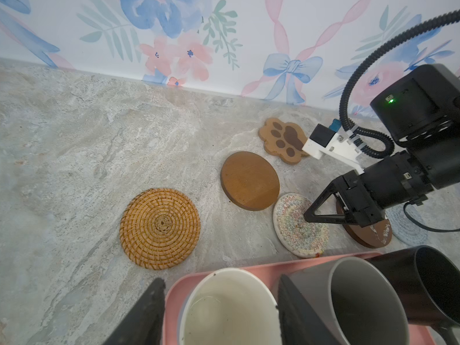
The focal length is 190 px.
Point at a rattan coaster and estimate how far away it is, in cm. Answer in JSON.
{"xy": [160, 221], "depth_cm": 27.0}
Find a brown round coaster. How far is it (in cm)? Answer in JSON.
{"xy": [250, 184], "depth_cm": 33.7}
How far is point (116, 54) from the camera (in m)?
0.39
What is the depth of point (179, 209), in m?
0.29
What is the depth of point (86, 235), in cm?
24.5
